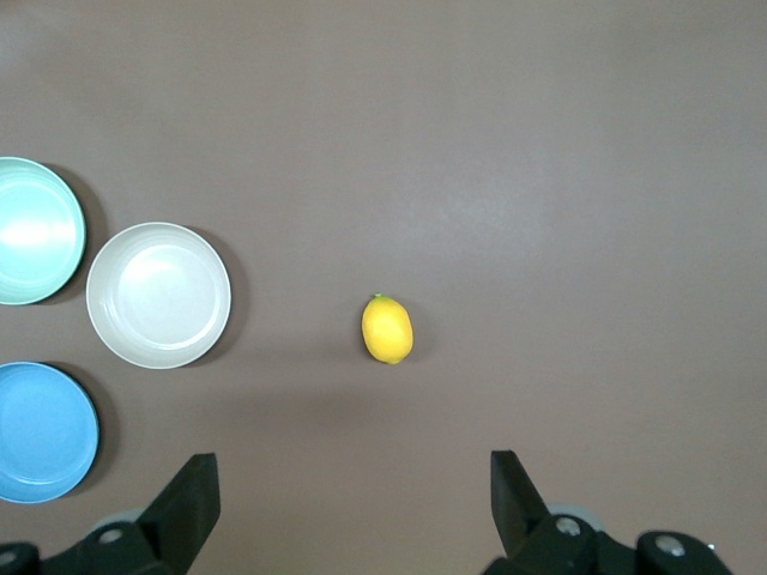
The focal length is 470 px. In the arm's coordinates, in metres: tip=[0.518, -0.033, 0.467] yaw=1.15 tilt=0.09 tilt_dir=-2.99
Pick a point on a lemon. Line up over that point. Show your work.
Lemon: at (387, 330)
Going straight down, the gripper lands at: (391, 325)
Offset right in the image ≈ -0.005 m
Offset up in the image ≈ -0.006 m
Image right, in the arm's axes = (cos(yaw), sin(yaw)) = (cos(1.15), sin(1.15)) = (0.408, 0.913)
Image up, in the arm's axes = (-sin(yaw), cos(yaw)) = (-0.913, 0.408)
Move = offset right × image right + offset up × image up = -0.005 × (0.408, 0.913) + (-0.006) × (-0.913, 0.408) = (0.003, -0.007) m
Target = tip + move = (0.518, -0.033) + (0.003, -0.007) = (0.521, -0.040) m
Distance to move = √(0.003² + (-0.007)²) = 0.008 m
Already lined up (within 0.02 m)? 0.008 < 0.02, so yes
